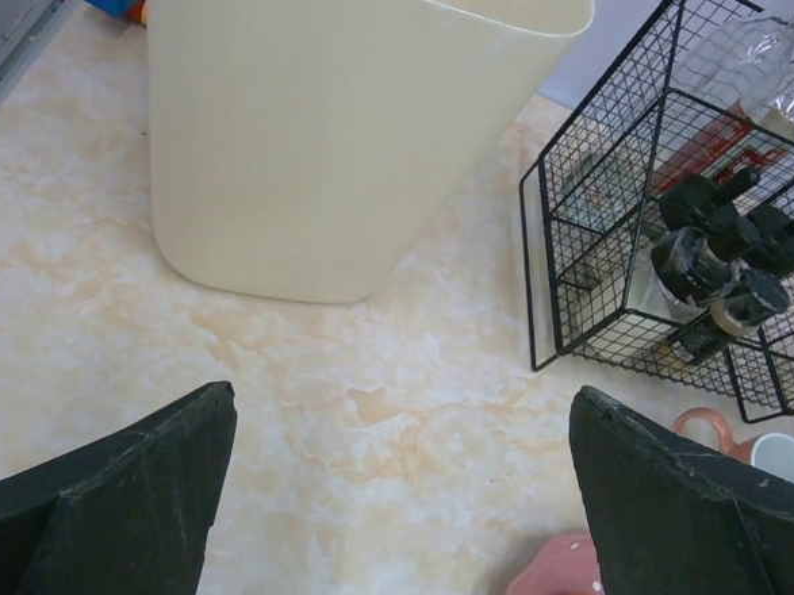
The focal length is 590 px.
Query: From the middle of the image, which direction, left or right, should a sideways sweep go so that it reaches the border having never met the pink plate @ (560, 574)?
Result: left
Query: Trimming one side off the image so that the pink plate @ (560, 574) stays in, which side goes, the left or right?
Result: left
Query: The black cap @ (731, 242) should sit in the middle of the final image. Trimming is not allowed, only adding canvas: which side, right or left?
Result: right
